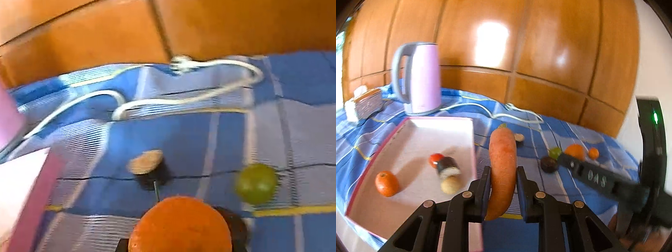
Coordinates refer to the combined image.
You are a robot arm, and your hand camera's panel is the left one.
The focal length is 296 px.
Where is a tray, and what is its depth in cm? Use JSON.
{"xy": [28, 217], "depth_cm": 24.3}
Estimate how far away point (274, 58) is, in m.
0.418
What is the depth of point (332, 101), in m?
0.304
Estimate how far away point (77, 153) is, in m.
0.353
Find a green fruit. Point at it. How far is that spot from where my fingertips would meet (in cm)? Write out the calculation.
Where the fingertips would meet: pixel (182, 248), depth ≈ 12.9 cm
Green fruit: pixel (256, 183), depth ≈ 21.1 cm
Ahead = object depth − fingertip depth = 21.1 − 12.9 = 8.2 cm
Right of the fingertips ≈ 5.5 cm
Down from the fingertips ≈ -2.4 cm
Total distance = √(ahead² + right² + down²) = √(8.2² + 5.5² + (-2.4)²) = 10.2 cm
